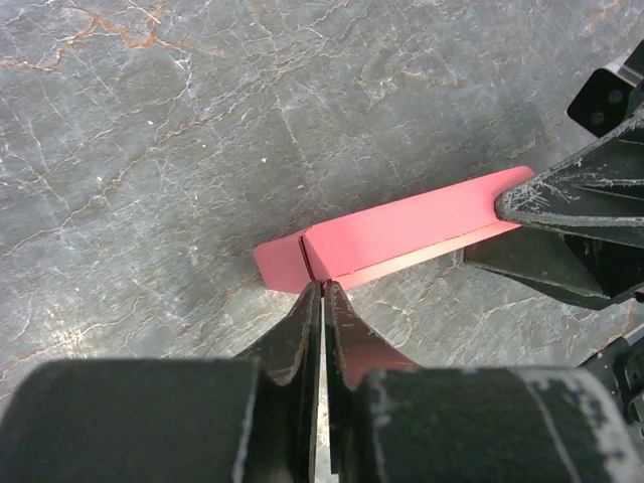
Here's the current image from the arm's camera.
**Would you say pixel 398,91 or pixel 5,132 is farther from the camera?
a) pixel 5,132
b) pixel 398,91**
b

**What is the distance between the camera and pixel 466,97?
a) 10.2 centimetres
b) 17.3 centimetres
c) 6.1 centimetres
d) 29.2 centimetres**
d

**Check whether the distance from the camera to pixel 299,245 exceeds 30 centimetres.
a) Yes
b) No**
b

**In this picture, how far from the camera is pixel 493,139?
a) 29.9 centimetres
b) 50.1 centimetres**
a

